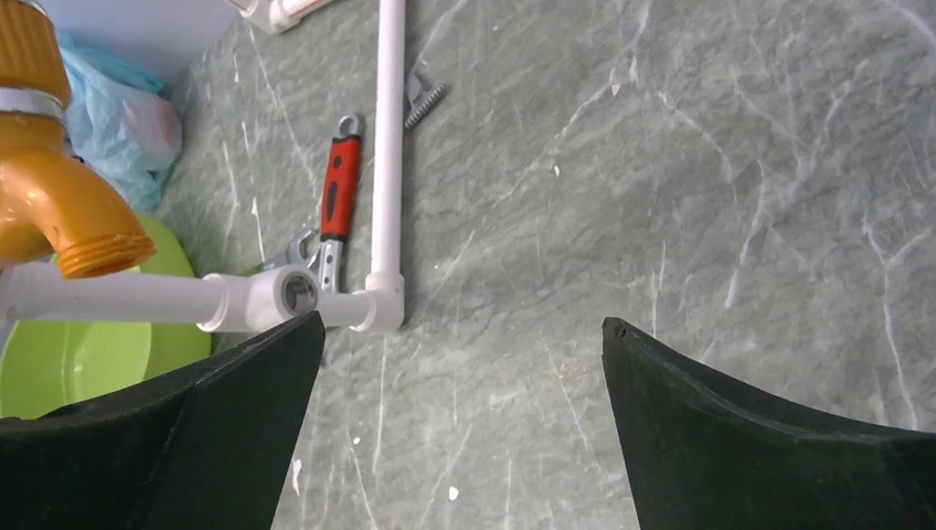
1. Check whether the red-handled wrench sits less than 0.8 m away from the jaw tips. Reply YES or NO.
YES
